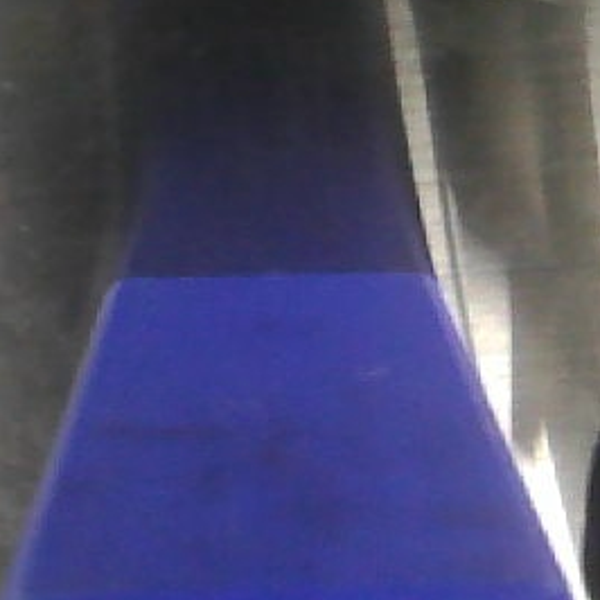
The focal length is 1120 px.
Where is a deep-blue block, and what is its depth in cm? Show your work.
Location: (283, 574)
Endpoints: (30, 527), (537, 527)
Span in pixels = 537 − 30 = 507 px
Real span ≈ 4.4 cm
Depth = focal length × real span ÷ span in pixels = 1120 × 4.4 ÷ 507 = 9.7 cm
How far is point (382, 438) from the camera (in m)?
0.110
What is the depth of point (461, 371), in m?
0.125
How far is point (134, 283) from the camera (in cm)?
15.2
